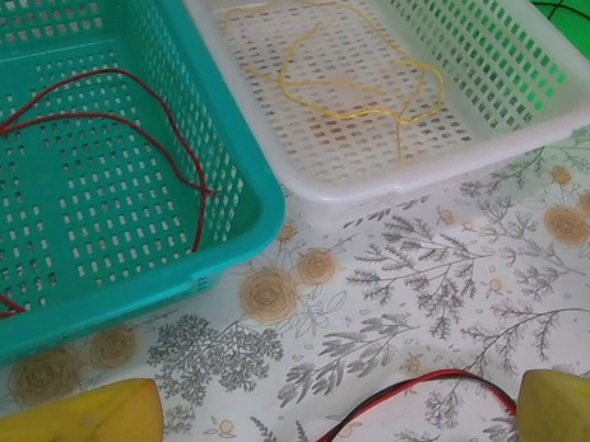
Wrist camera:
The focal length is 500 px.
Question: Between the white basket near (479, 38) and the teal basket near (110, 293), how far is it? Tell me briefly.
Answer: They're about 37.6 centimetres apart.

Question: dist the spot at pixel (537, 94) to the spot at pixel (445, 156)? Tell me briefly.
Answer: It's about 15.5 centimetres.

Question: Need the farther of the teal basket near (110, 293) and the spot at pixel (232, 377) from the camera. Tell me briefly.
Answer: The spot at pixel (232, 377), I'd say.

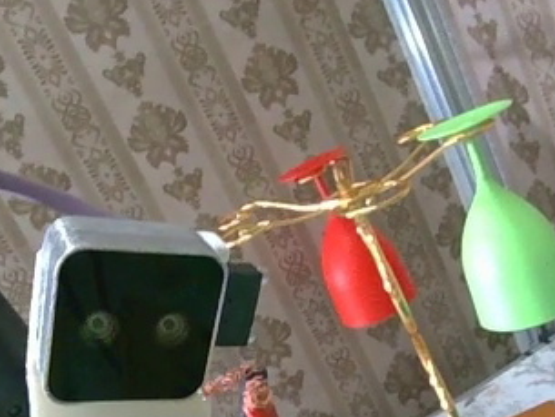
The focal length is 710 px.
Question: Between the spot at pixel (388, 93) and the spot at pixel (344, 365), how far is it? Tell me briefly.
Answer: They're about 32.6 centimetres apart.

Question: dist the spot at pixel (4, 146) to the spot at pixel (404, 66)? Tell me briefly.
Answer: It's about 45.7 centimetres.

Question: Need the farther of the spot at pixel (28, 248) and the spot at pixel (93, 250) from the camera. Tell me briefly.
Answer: The spot at pixel (28, 248), I'd say.

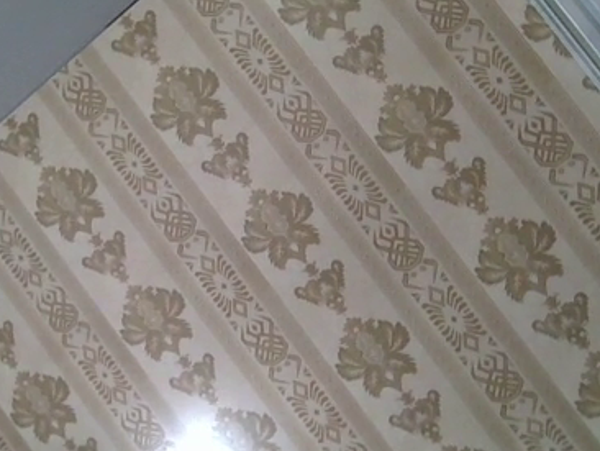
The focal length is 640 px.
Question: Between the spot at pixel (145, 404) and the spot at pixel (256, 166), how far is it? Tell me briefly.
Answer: They're about 23.7 centimetres apart.

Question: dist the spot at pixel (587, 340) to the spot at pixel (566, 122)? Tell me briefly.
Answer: It's about 17.4 centimetres.

